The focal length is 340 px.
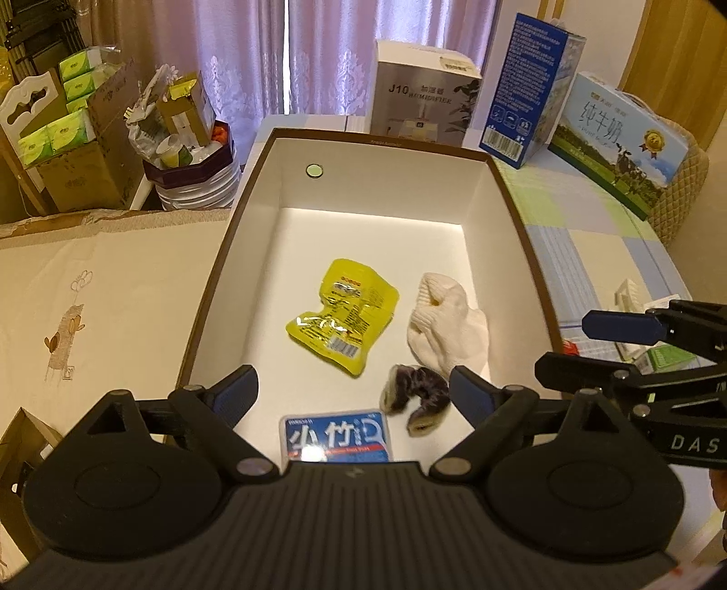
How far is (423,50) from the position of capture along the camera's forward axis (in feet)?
1.188

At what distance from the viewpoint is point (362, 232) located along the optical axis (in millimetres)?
404

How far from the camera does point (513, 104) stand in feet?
1.526

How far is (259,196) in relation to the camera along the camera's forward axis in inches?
11.98

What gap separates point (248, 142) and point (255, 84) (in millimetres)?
277

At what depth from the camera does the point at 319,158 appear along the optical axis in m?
0.358

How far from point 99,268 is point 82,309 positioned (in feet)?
0.402

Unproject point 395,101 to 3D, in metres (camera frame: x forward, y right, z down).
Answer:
(0.377, 0.049, -0.233)

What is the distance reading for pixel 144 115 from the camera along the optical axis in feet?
2.363

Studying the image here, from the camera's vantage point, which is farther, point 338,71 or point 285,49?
point 338,71

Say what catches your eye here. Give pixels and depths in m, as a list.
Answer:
- yellow pouch [343, 318]: 0.316 m
- box [518, 218]: 0.282 m

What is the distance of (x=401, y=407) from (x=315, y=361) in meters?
0.091

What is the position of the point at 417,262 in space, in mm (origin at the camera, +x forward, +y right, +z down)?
(385, 71, -29)

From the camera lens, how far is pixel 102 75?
0.700 meters

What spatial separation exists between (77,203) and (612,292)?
130.7cm

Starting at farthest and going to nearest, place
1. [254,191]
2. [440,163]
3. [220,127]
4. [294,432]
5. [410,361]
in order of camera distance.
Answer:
[220,127], [440,163], [410,361], [254,191], [294,432]

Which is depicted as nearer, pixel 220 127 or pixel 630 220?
pixel 630 220

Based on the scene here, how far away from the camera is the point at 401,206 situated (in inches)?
16.03
